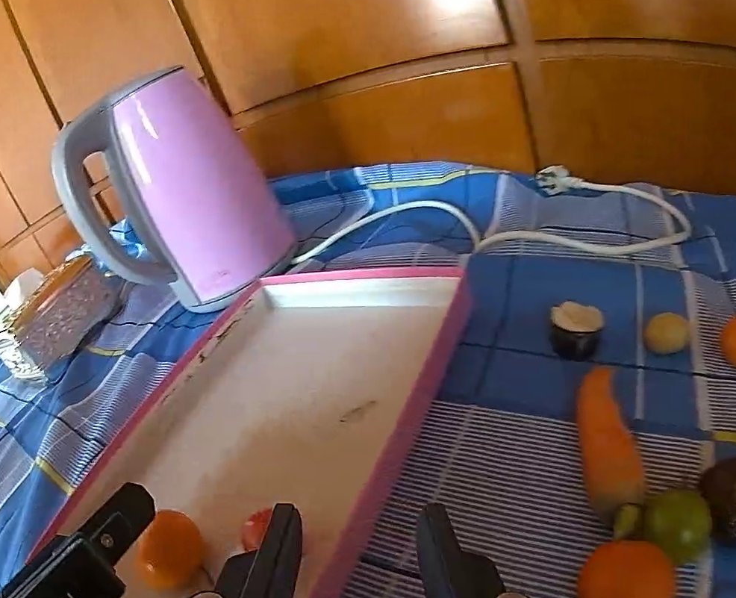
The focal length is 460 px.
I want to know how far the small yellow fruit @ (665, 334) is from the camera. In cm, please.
I'd estimate 23.5 cm.

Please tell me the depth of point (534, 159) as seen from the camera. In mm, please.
Somewhere near 472 mm.

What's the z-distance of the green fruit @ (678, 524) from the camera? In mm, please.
131 mm from the camera.

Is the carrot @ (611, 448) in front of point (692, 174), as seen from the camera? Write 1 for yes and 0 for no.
1

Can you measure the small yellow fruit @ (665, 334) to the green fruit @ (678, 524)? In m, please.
Just about 0.136 m.

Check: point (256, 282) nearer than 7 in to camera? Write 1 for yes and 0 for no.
0

